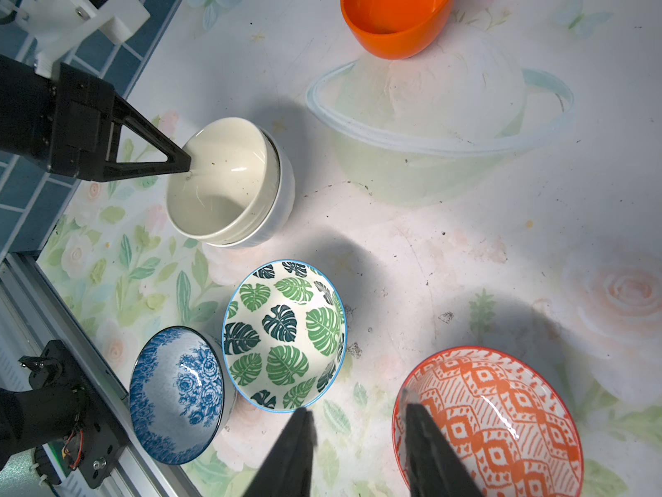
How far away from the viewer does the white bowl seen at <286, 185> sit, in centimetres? 27
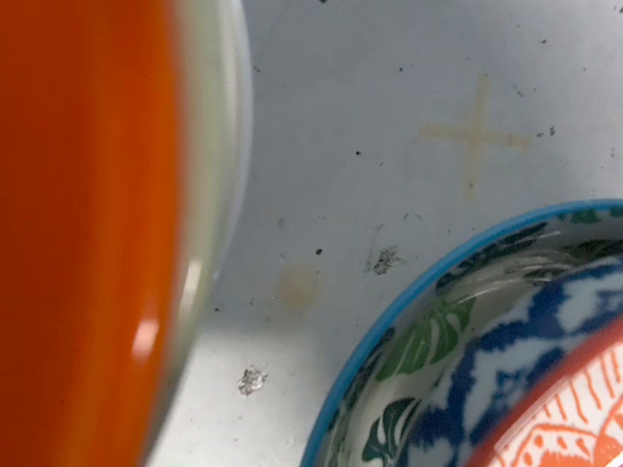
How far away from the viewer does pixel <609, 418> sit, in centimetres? 12
